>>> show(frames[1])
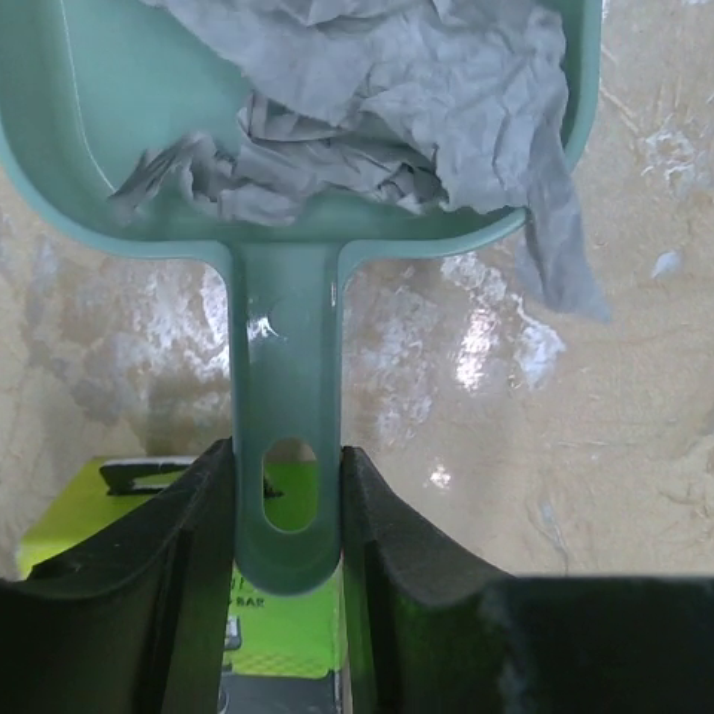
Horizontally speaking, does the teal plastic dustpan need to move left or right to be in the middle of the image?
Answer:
right
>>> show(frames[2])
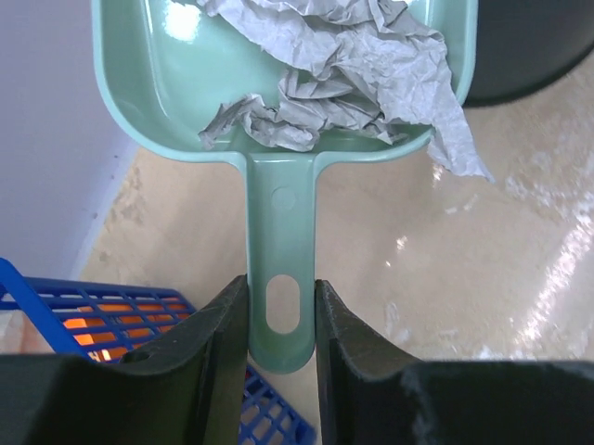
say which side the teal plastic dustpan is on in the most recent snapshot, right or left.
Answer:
left
